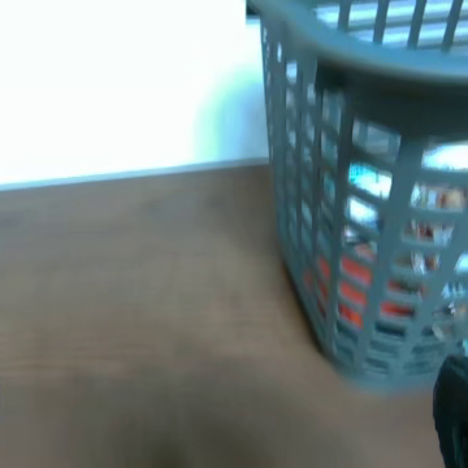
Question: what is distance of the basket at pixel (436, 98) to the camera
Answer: 15.9 centimetres.

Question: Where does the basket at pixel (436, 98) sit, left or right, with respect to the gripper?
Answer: Right.

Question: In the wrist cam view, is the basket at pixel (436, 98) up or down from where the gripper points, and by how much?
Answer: 4.9 centimetres up.

